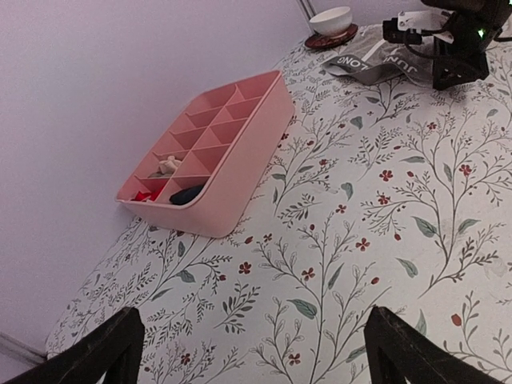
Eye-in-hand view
For alignment with the pink divided tray at (226, 130), would you move the gripper left or right?
=> Left.
fingertips to the pink divided tray at (226, 130), forward component along the gripper's axis only, in centimetres?
=> 38.4 centimetres.
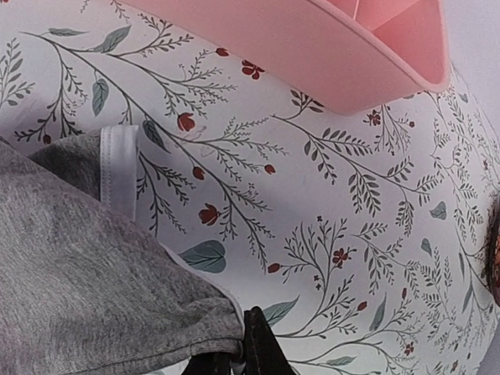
For alignment with the pink divided tray at (355, 39), would you move the gripper left or right?
=> Right.
fingertips to the pink divided tray at (355, 39), forward component along the gripper's axis only, in centimetres?
=> 7.0 centimetres.
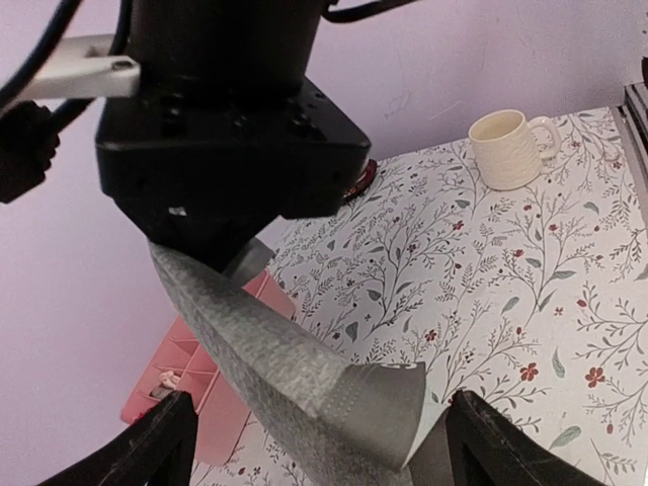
For alignment with the pink divided tray at (224, 414), would you move the gripper left or right?
=> Left.
fingertips to the pink divided tray at (224, 414), forward component along the gripper's axis only, in centimetres?
=> 19.2 centimetres.
